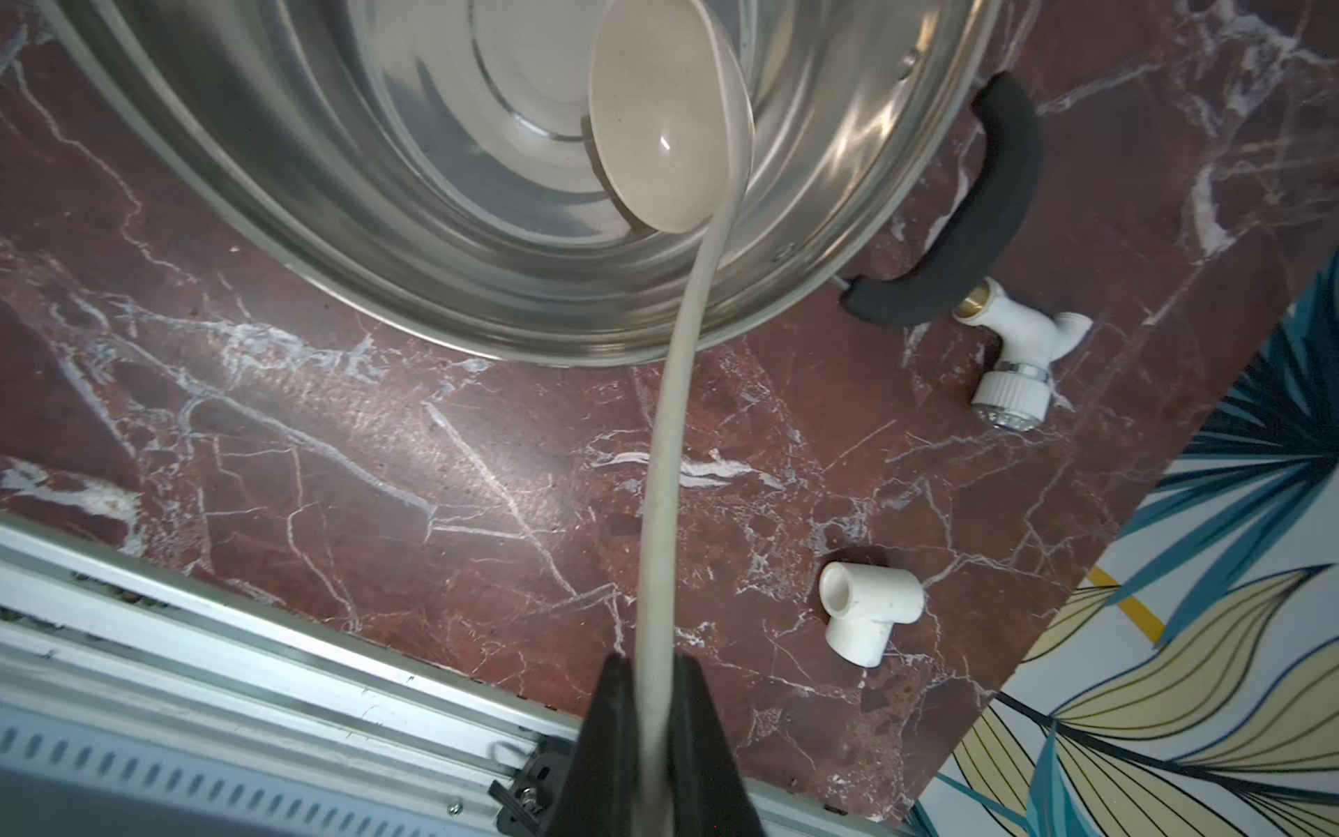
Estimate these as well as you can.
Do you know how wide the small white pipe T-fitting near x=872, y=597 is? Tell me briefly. Best guess: 6.0 cm.
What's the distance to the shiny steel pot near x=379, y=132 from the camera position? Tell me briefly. Maybe 21.4 cm.
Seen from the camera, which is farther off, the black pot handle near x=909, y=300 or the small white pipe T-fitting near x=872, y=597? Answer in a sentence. The small white pipe T-fitting is the farther one.
